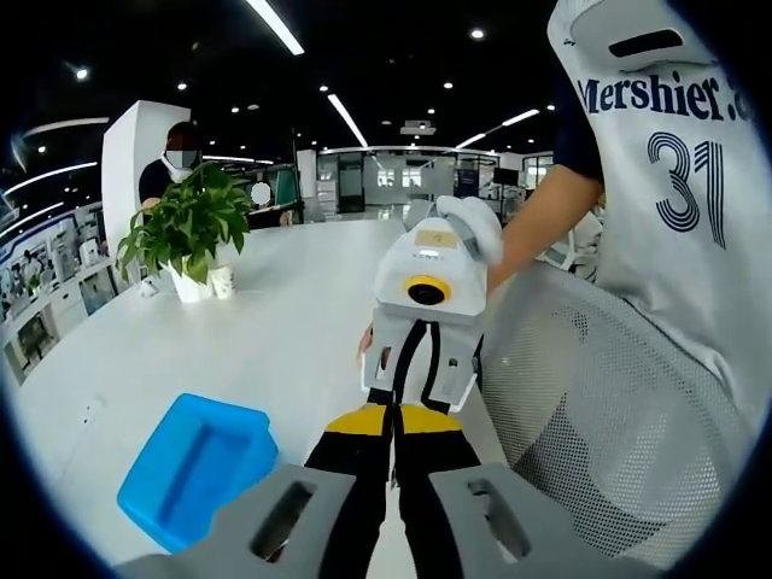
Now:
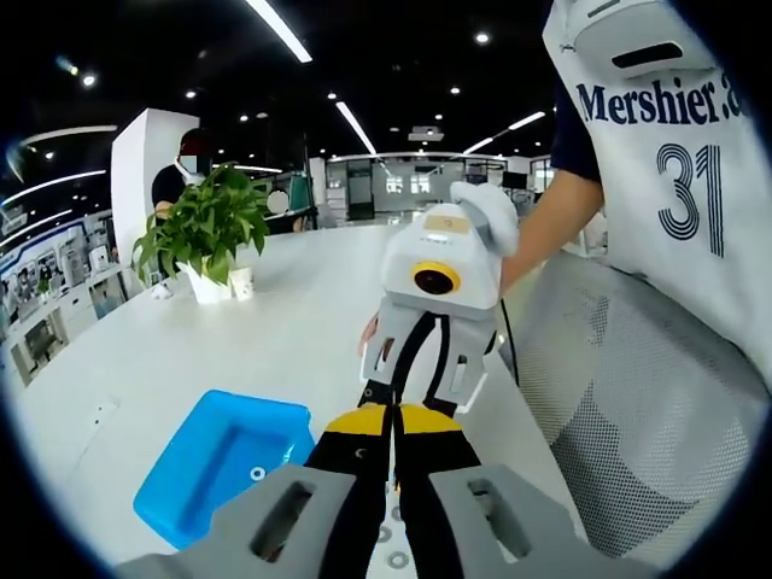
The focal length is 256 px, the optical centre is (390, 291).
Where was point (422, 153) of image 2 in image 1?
[414, 147]
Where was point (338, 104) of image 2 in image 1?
[330, 96]
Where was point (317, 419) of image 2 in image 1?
[277, 423]
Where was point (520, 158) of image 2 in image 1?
[512, 154]
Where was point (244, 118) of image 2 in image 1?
[235, 110]
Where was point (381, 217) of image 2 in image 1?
[371, 210]
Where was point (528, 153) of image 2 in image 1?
[521, 150]
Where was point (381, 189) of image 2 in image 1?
[372, 183]
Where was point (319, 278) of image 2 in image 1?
[299, 276]
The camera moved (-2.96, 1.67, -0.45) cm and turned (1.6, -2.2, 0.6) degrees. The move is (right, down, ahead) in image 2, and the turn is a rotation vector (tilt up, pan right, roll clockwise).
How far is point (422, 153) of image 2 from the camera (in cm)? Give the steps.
Same point in image 1: (414, 147)
Lens distortion: too large to triangulate
Estimated depth ≈ 477.0 cm
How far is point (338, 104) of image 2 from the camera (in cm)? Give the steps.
Same point in image 1: (330, 96)
Lens distortion: too large to triangulate
Estimated depth ≈ 321.2 cm
